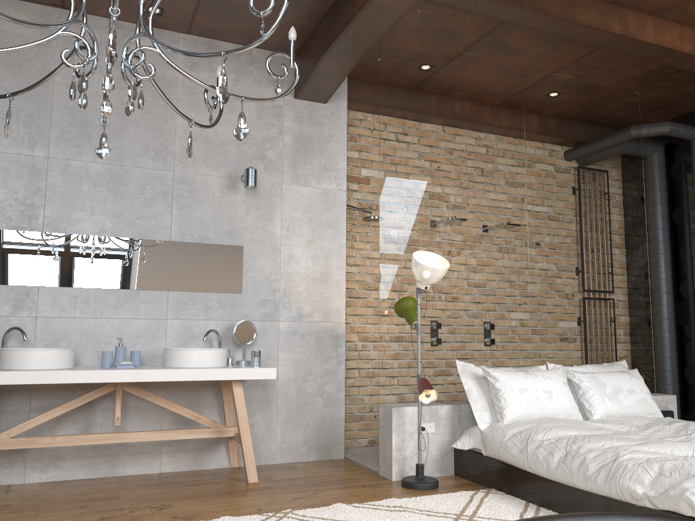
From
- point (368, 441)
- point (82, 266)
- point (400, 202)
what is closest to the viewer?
point (82, 266)

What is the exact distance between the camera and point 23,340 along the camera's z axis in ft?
13.4

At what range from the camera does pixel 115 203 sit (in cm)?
442

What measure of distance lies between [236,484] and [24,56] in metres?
3.35

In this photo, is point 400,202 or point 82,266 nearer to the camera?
point 82,266

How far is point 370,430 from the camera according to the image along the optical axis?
18.0ft

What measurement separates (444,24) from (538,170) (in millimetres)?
1519

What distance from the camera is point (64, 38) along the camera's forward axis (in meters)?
4.41

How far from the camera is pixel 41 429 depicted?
4.07m

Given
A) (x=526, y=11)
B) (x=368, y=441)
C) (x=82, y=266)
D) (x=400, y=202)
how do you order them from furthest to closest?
(x=368, y=441) → (x=400, y=202) → (x=82, y=266) → (x=526, y=11)

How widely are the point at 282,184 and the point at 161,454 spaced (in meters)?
2.28

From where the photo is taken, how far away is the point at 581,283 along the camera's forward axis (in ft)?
17.4

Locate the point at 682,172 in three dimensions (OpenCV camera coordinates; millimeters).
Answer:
(3550, -931, 6379)

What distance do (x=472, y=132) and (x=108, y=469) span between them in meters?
3.79

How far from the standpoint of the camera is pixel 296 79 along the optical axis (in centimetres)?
259

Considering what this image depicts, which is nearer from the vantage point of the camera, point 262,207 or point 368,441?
point 262,207

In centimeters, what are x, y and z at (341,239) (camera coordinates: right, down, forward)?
(-5, -18, 511)

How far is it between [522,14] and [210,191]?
2.59 m

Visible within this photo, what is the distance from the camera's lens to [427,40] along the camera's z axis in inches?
191

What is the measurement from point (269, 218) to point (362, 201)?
1150 mm

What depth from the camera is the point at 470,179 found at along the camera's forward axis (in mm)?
4941

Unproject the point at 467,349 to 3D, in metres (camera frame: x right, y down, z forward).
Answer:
(0.94, 0.70, 4.75)

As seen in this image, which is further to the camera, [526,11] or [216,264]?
[216,264]
